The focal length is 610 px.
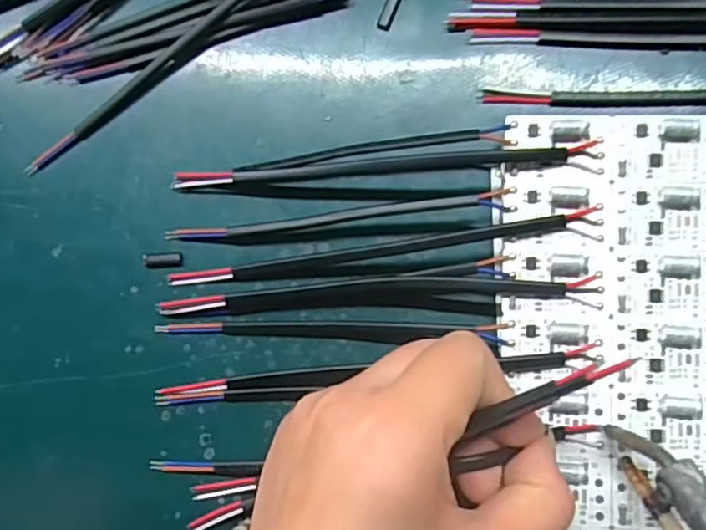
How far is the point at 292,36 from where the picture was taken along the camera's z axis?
0.874 ft

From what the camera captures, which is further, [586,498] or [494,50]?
[494,50]

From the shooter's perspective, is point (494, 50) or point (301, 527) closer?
point (301, 527)

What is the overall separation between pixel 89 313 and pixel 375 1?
0.600 ft

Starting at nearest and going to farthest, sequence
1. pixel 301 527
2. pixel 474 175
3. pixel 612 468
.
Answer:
pixel 301 527, pixel 612 468, pixel 474 175

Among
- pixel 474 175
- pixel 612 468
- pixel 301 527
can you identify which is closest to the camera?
pixel 301 527

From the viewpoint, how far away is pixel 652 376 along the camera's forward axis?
227 millimetres

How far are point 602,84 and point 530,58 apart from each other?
0.03 metres

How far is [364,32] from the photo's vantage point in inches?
10.36

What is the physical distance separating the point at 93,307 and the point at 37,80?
106 mm

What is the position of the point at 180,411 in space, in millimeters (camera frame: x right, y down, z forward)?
(-73, 62, 259)

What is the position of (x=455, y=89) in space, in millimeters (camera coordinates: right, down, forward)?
(43, -74, 258)

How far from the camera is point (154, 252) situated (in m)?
0.27

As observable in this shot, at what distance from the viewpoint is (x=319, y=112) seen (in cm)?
26.3

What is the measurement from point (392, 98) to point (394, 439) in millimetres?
150

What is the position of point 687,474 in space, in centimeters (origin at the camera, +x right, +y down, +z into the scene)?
(10.4, 6.5, 19.0)

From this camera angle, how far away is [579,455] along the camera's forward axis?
0.23 metres

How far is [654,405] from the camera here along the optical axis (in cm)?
22.6

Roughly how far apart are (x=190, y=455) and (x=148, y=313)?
6.2 cm

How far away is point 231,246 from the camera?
0.26 m

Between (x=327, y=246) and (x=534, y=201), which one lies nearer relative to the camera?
(x=534, y=201)

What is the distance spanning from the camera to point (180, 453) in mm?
258

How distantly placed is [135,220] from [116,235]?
11mm
